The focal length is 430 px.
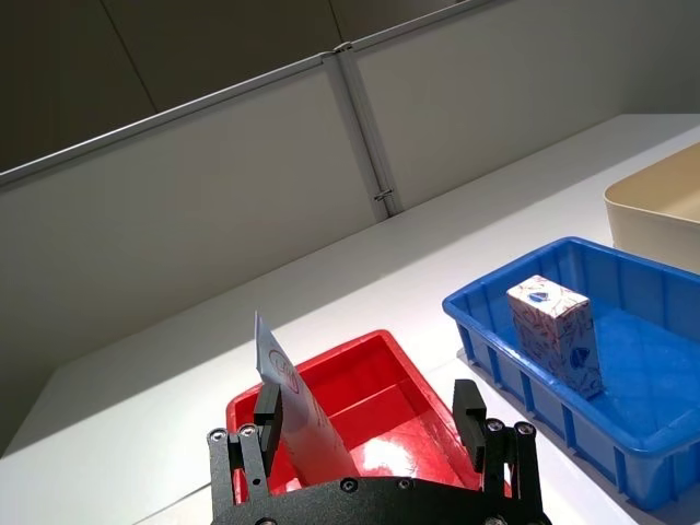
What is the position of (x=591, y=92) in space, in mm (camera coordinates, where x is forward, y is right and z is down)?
(1033, 581, -398)

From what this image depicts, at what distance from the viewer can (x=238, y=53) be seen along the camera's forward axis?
7.187ft

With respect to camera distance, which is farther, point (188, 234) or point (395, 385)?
point (188, 234)

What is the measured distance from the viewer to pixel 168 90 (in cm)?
214.4

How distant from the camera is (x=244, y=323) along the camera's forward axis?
74.3 centimetres

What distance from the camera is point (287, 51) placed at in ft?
7.412

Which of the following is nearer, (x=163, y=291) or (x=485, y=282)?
(x=485, y=282)

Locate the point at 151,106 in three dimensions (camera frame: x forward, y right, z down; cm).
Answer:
(214.5, -100.3, -75.3)

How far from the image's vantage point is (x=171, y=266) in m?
0.854

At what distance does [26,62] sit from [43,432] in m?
1.993

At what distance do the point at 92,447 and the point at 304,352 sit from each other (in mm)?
305

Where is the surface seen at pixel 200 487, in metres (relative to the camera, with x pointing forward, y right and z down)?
(0.444, -0.157, 0.240)

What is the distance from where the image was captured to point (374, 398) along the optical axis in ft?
1.505

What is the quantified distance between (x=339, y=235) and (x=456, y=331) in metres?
0.466

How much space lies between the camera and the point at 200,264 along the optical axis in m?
0.870

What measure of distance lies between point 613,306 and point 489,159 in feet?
2.014

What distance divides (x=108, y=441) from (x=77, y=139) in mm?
2006

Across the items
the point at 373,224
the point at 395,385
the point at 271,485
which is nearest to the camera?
the point at 271,485

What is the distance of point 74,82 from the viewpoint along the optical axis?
2.007 metres

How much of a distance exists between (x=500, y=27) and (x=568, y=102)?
0.840 feet

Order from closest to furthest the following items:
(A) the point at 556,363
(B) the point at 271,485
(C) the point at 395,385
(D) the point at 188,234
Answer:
(A) the point at 556,363
(B) the point at 271,485
(C) the point at 395,385
(D) the point at 188,234

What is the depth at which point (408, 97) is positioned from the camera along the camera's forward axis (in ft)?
2.960

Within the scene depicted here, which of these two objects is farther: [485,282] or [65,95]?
[65,95]
